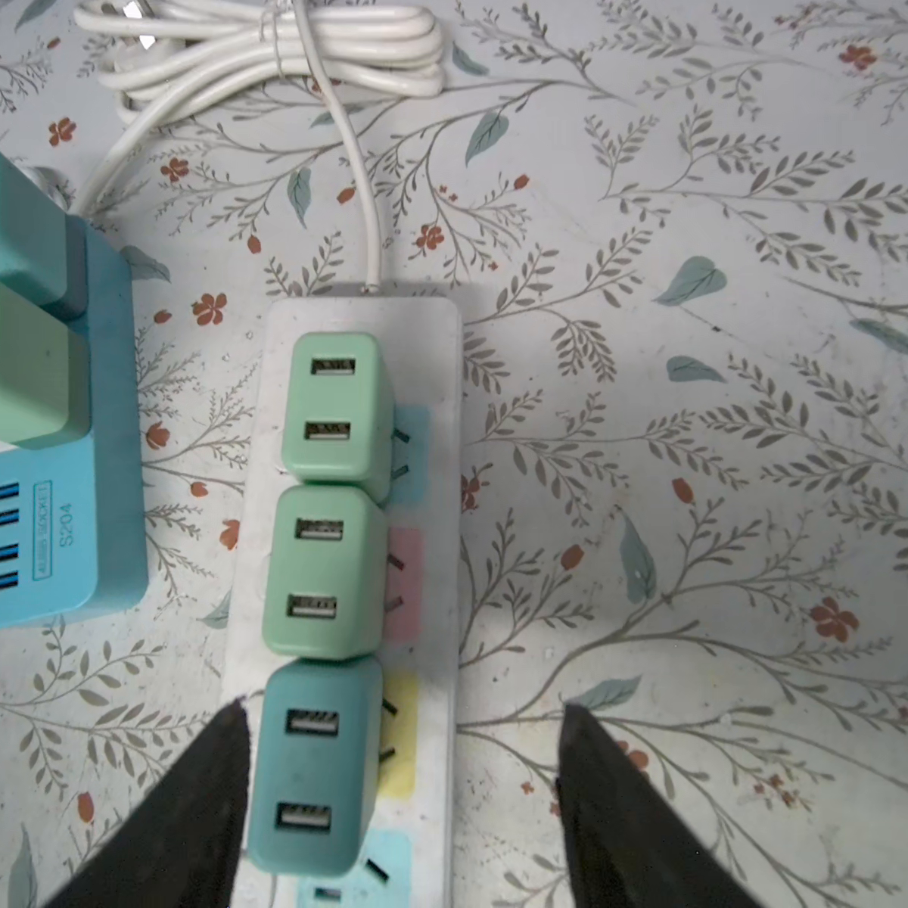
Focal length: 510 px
To bring the blue power strip seen at (60, 550) horizontally closer to the teal plug seen at (317, 764), is moving it rightward in the image the wrong way?
A) no B) yes
=> A) no
Reading the image from its left edge, does the blue power strip seen at (60, 550) come later than the teal plug seen at (317, 764)?
A) no B) yes
=> A) no
Using a camera frame where z increases straight out from the lens, is the z value of the blue power strip seen at (60, 550) larger than that of the teal plug seen at (317, 764)?
A) no B) yes
=> B) yes
